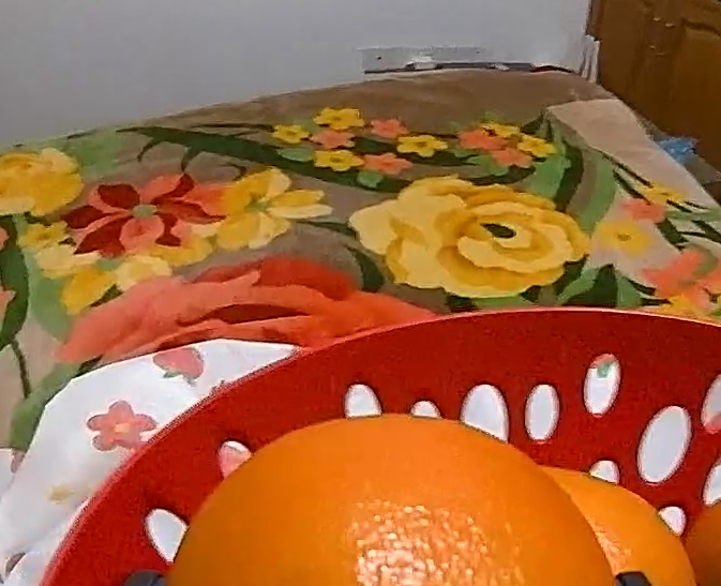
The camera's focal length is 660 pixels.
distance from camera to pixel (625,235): 91 centimetres
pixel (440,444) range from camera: 9 centimetres
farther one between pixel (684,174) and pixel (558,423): pixel (684,174)
